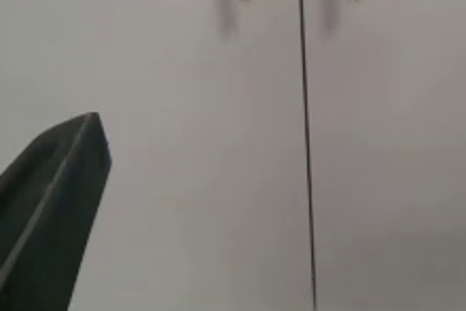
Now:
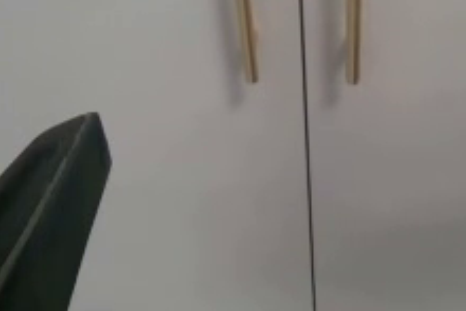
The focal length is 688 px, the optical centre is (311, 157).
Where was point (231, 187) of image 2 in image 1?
[224, 129]
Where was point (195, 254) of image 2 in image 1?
[186, 209]
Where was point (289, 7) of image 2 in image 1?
out of view
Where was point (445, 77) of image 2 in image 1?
out of view
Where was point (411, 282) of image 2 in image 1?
[417, 240]
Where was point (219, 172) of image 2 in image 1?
[210, 112]
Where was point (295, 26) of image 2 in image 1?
out of view
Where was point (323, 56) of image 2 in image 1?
out of view
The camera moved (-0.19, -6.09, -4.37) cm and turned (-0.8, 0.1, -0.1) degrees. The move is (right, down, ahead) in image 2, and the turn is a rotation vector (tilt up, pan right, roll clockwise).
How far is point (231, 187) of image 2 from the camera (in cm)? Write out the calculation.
Match in image 1: (224, 129)
Lens distortion: small
With the camera's turn undone = (224, 129) rotated by (0.8, -0.1, 0.1) degrees = (223, 119)
Parallax in y = 119 − 187 = -68 px
Pixels from centre = 119 − 157 = -38 px
Depth = (focal length × move down − pixels from centre × move ahead) ÷ parallax = (688 × (-6.09) − (-38) × (-4.37)) ÷ (-68) = (-4189.92 − 166.06) ÷ (-68) = -4355.98 ÷ (-68) = 64.1 cm
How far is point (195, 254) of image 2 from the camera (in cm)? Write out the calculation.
Match in image 1: (186, 209)
Lens distortion: small
With the camera's turn undone = (186, 209) rotated by (0.8, -0.1, 0.1) degrees = (185, 199)
Parallax in y = 199 − 254 = -55 px
Pixels from centre = 199 − 157 = 42 px
Depth = (focal length × move down − pixels from centre × move ahead) ÷ parallax = (688 × (-6.09) − 42 × (-4.37)) ÷ (-55) = (-4189.92 − (-183.54)) ÷ (-55) = -4006.38 ÷ (-55) = 72.8 cm
